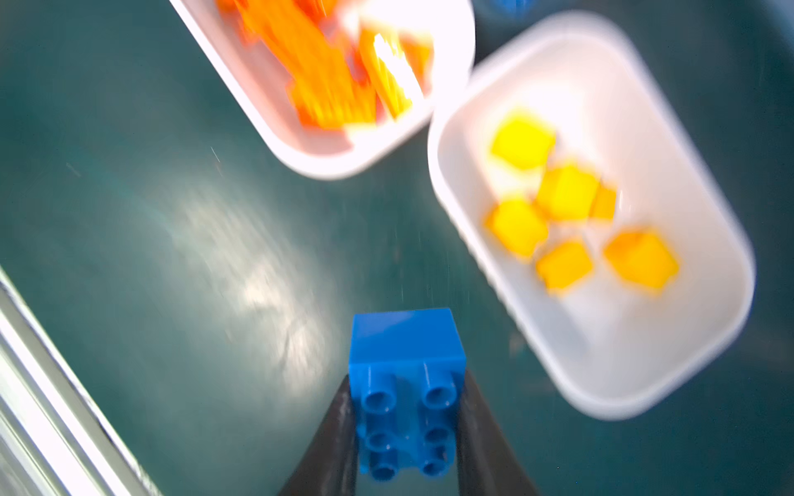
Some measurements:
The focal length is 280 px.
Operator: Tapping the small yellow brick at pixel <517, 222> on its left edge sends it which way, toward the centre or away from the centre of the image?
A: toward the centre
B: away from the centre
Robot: B
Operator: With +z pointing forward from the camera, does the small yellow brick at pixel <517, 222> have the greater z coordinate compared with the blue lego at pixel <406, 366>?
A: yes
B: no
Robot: A
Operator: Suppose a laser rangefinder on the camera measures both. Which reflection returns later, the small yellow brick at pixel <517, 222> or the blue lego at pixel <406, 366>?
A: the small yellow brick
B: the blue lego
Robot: A
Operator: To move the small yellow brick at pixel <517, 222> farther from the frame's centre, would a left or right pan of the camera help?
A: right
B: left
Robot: B
